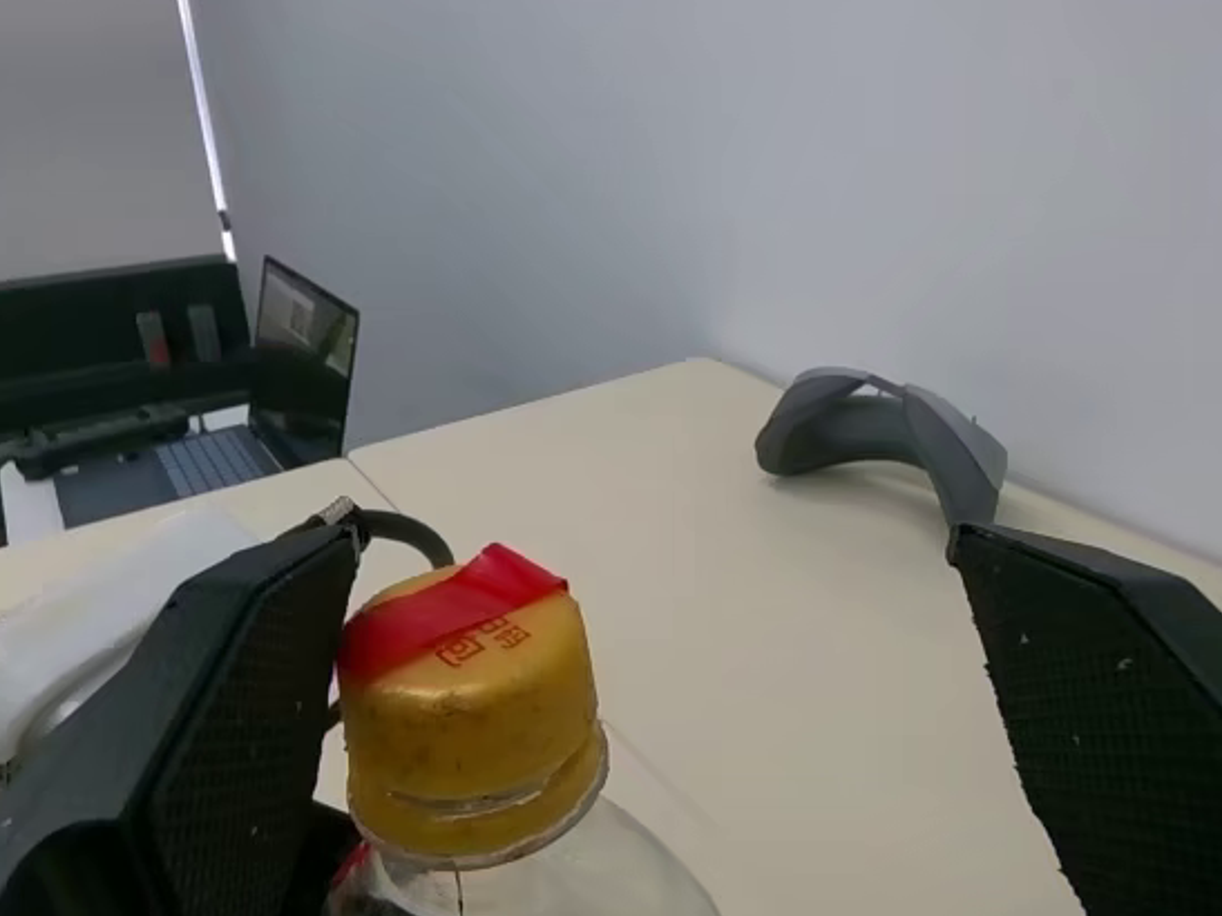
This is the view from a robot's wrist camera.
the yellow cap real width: 2.9 cm
